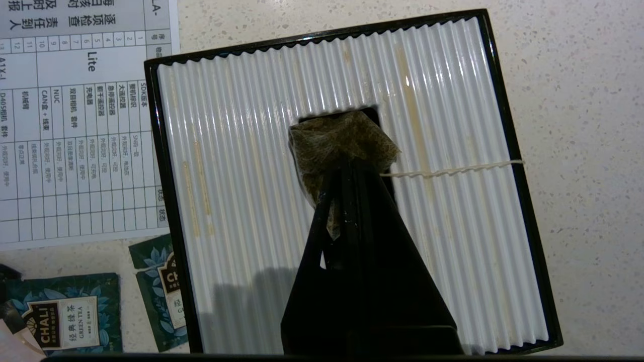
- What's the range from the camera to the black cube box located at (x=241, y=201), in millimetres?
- Approximately 120 millimetres.
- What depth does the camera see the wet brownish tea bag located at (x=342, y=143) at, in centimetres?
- Roughly 12.1 centimetres from the viewpoint.
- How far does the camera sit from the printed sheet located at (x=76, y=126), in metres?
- That's 0.268 metres.
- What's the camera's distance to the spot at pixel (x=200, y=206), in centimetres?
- Estimated at 11.9 centimetres.
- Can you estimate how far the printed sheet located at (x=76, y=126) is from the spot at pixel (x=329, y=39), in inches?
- The distance is about 9.8 inches.
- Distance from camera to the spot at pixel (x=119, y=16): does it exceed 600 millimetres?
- No.
